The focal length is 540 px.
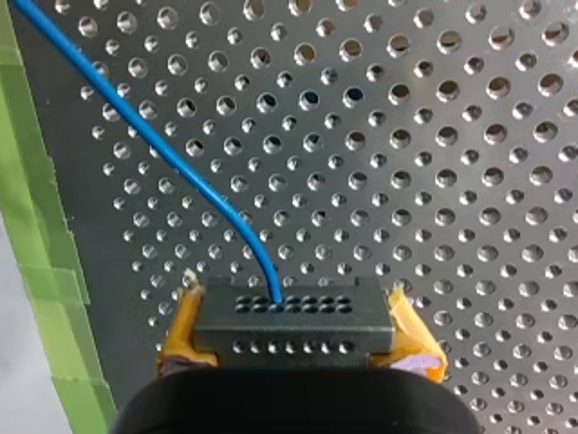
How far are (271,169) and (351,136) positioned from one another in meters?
0.042

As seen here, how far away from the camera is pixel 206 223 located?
29.2cm

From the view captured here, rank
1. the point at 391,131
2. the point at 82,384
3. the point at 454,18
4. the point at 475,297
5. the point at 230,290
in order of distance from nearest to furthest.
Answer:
the point at 230,290
the point at 454,18
the point at 391,131
the point at 475,297
the point at 82,384

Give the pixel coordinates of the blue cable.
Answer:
(159, 149)

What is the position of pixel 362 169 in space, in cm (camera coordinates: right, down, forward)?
(3.5, -2.3, 25.9)

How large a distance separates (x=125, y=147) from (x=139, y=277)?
3.13 inches

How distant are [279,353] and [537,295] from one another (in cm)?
20.3

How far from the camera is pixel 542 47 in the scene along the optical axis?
0.221 m

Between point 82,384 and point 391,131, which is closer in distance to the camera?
point 391,131

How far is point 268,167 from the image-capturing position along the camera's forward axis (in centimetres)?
26.9

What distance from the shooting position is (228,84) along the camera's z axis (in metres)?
0.254

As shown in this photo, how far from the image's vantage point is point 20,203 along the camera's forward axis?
12.22 inches

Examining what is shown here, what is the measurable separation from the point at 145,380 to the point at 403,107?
24.4cm

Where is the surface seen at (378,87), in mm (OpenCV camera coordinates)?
(39, -57, 241)

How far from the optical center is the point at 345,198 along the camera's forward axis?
0.880 feet

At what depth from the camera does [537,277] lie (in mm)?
267

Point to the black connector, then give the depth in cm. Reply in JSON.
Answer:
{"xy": [295, 320], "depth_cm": 11.3}

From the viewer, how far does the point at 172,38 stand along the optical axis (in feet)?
0.817
